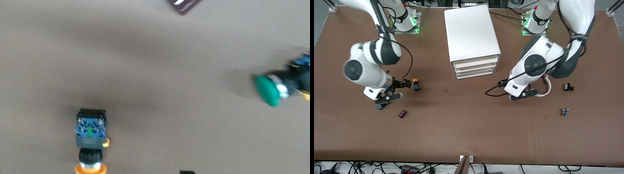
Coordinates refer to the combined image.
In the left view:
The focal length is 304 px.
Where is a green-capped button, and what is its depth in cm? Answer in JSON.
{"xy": [290, 82], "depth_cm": 32.3}
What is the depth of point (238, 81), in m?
0.35
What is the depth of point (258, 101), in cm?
35.7
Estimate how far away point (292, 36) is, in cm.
33.5
